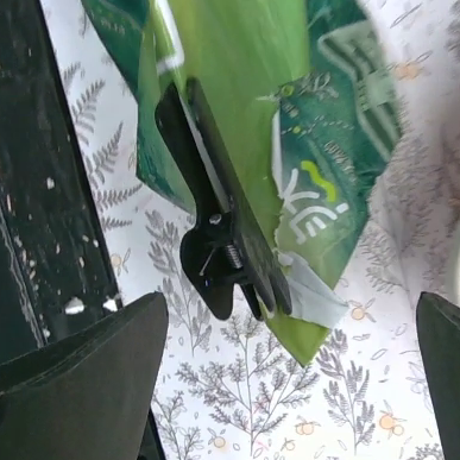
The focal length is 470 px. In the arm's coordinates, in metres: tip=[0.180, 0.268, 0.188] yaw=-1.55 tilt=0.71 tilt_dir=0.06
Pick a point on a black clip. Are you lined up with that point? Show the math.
Black clip: pixel (226, 252)
Where the gripper would land if lowered straight down: (298, 264)
Error right in the image ≈ -0.022 m
Error up in the image ≈ 0.014 m
Image right, in the arm's axes = (cos(yaw), sin(yaw)) = (cos(-1.55), sin(-1.55)) = (0.021, -1.000)
Image up, in the arm's axes = (-sin(yaw), cos(yaw)) = (1.000, 0.021)
Move = error right × image right + error up × image up = -0.022 × (0.021, -1.000) + 0.014 × (1.000, 0.021) = (0.014, 0.022) m
New position = tip + move = (0.180, 0.268) + (0.014, 0.022) = (0.194, 0.290) m
Length of the move = √(0.014² + 0.022²) = 0.026 m
Lined up (within 0.02 m)? 0.026 ≥ 0.02, so no
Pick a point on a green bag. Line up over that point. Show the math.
Green bag: pixel (334, 101)
Where the gripper would land if lowered straight down: (298, 264)
Error right in the image ≈ 0.017 m
Error up in the image ≈ 0.073 m
Image right, in the arm's axes = (cos(yaw), sin(yaw)) = (cos(-1.55), sin(-1.55)) = (0.021, -1.000)
Image up, in the arm's axes = (-sin(yaw), cos(yaw)) = (1.000, 0.021)
Move = error right × image right + error up × image up = 0.017 × (0.021, -1.000) + 0.073 × (1.000, 0.021) = (0.073, -0.015) m
New position = tip + move = (0.180, 0.268) + (0.073, -0.015) = (0.253, 0.253) m
Length of the move = √(0.073² + (-0.015)²) = 0.075 m
Lined up before moving (within 0.02 m)? 0.075 ≥ 0.02, so no
